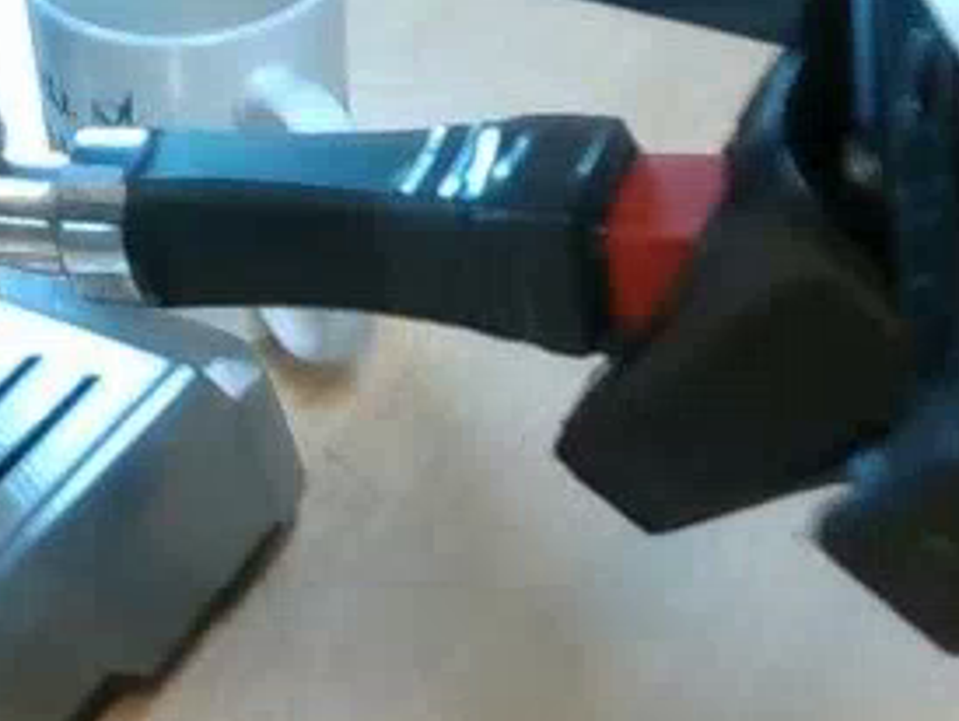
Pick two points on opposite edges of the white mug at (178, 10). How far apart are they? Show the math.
True span ≈ 7.6 cm
Endpoints: (30, 19), (341, 2)
Span in pixels = √((341 - 30)² + (19 - 2)²) = 311 px
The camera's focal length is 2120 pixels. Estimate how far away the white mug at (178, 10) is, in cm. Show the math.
Depth = focal length · true span / span in pixels = 2120 · 7.6 / 311 = 51.8 cm
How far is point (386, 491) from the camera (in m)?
0.530
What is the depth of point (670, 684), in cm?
48.1
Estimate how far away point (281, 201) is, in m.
0.308
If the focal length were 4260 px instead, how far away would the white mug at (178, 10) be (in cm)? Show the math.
Depth = focal length · true span / span in pixels = 4260 · 7.6 / 311 = 104.1 cm
